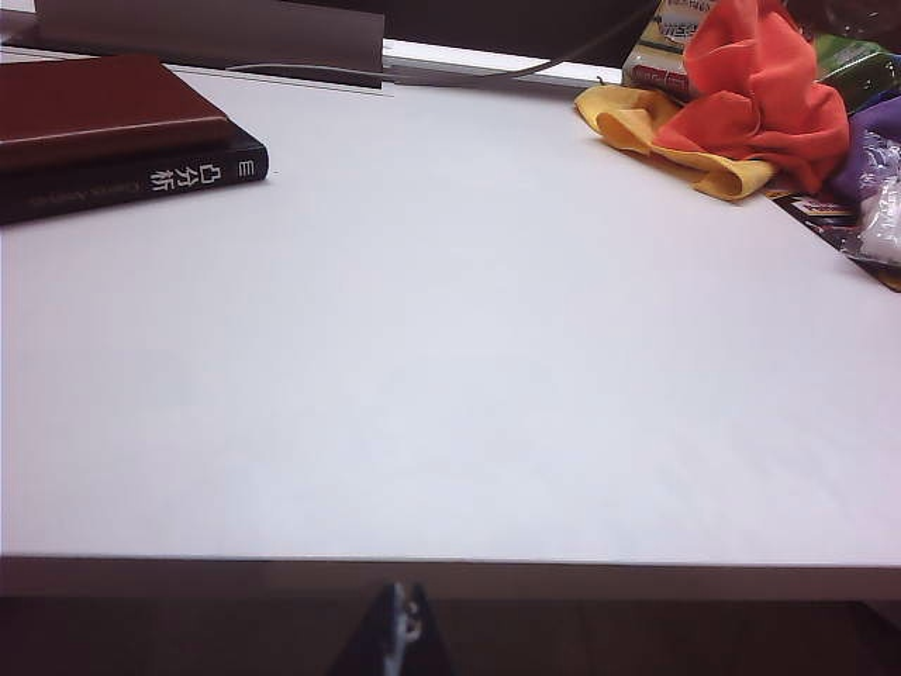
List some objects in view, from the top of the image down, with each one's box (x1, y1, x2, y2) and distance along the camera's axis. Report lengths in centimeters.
orange cloth: [653, 0, 849, 193]; 58.5 cm
black cable: [227, 0, 659, 86]; 76.2 cm
green snack bag: [814, 34, 901, 114]; 60.0 cm
dark red book: [0, 55, 234, 173]; 39.9 cm
yellow cloth: [574, 84, 777, 200]; 63.3 cm
purple cloth: [829, 97, 901, 204]; 56.2 cm
black book: [0, 125, 269, 224]; 38.7 cm

